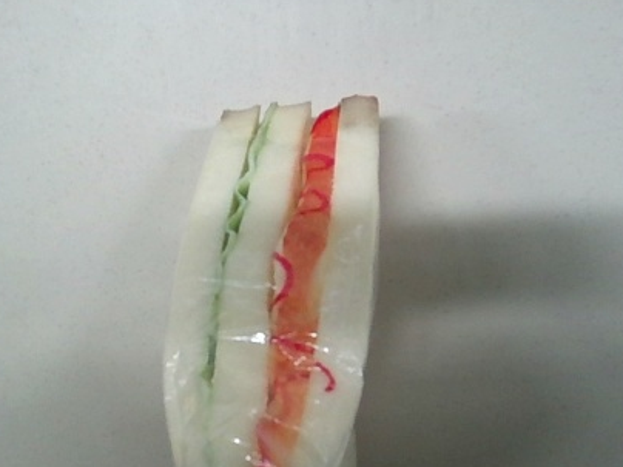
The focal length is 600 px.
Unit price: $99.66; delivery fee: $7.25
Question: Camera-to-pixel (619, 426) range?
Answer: 8.5 in

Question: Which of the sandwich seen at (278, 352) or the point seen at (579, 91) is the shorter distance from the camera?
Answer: the sandwich

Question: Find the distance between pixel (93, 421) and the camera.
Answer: 9.1 in

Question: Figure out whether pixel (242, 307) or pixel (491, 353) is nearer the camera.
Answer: pixel (242, 307)

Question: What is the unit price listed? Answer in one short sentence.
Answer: The unit price is $99.66.

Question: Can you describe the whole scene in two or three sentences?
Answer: A sandwich with pale bread, a green layer and a red-orange layer sits against a plain, light grey surface. Its lower part shows shiny highlights from clear plastic wrap. A soft shadow falls on the surface to the right.

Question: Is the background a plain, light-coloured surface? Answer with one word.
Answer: Yes

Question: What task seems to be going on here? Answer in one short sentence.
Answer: A wrapped sandwich seems to be being viewed up close, perhaps for handling.

